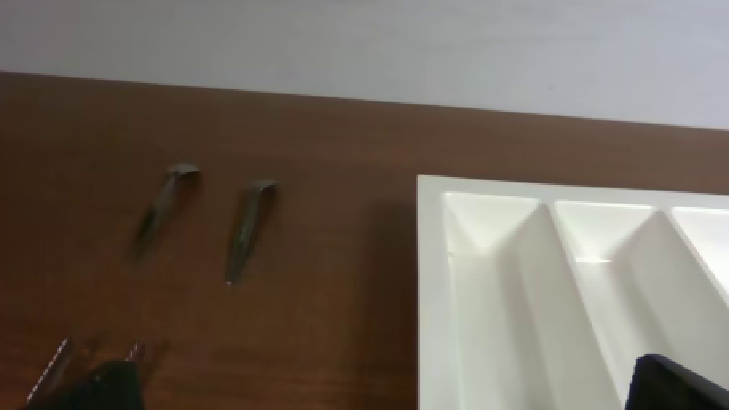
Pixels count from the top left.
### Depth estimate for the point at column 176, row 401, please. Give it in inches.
10.9 inches

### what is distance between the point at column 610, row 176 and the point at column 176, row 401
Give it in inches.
16.4 inches

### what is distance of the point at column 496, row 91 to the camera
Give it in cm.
59.6 centimeters

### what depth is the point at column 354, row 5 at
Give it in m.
0.564 meters

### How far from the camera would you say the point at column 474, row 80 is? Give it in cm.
59.2 centimeters

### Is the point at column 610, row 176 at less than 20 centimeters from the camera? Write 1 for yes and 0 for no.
0

